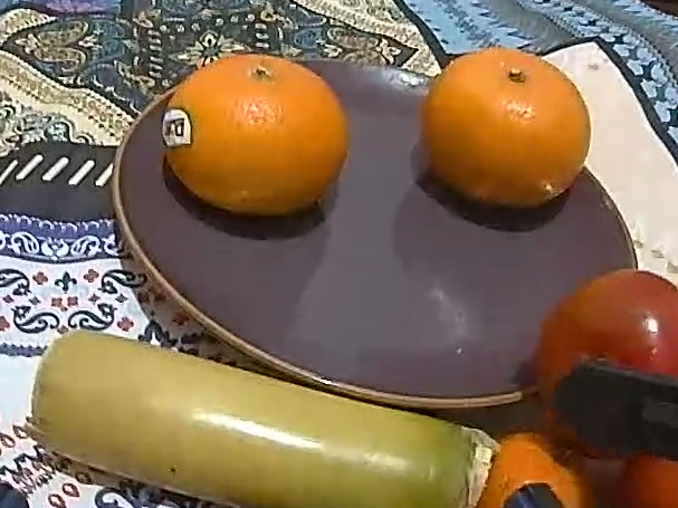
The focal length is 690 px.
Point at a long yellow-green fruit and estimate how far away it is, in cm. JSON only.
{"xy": [256, 443], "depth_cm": 15.7}
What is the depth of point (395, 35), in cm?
34.6
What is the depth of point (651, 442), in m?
0.132
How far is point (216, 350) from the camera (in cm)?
20.6
